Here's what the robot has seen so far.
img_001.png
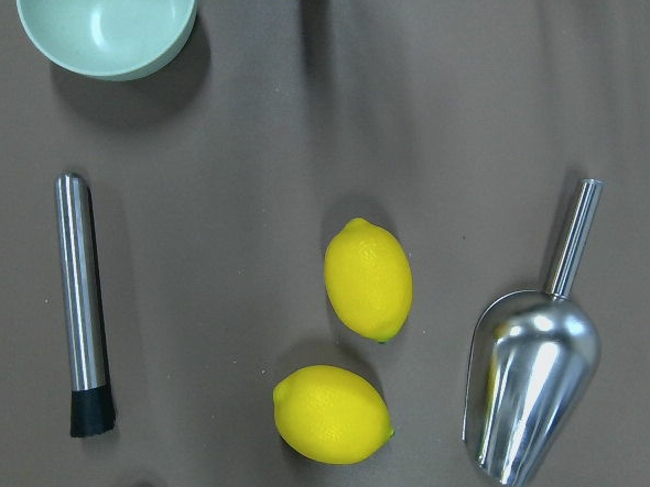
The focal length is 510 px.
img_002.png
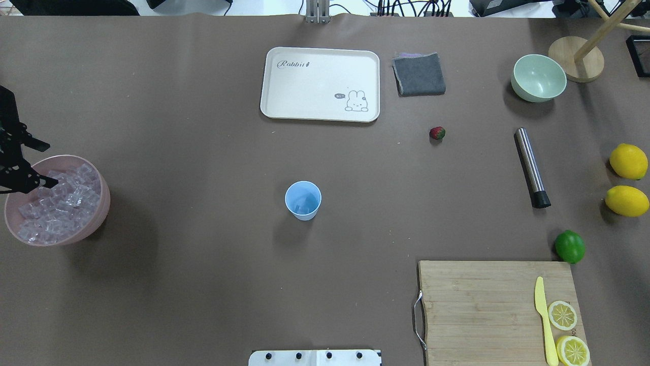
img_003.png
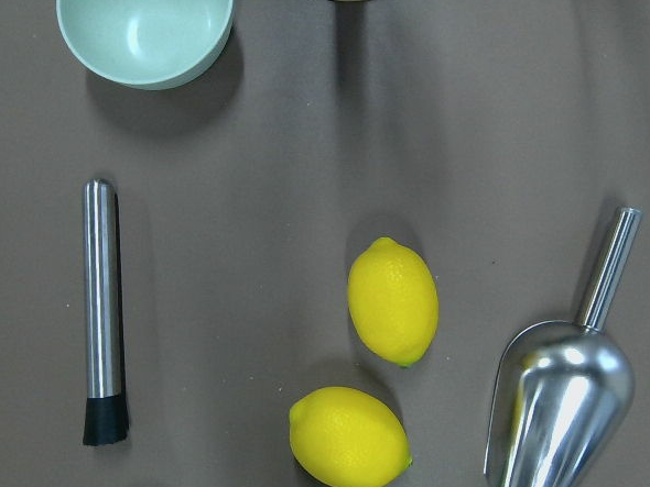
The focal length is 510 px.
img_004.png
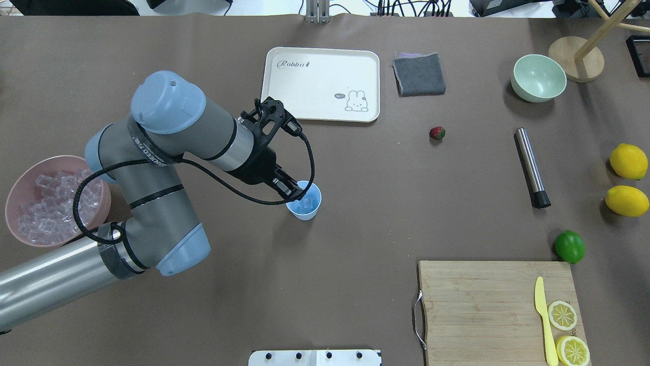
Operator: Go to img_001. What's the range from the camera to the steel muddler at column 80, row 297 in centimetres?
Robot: 39.7 cm
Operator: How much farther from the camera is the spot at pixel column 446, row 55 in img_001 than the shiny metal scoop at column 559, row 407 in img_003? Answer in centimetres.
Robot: 5.7 cm
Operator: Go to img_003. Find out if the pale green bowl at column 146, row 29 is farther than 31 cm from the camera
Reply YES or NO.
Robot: YES
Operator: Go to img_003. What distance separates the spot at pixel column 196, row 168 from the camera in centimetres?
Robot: 42.1 cm
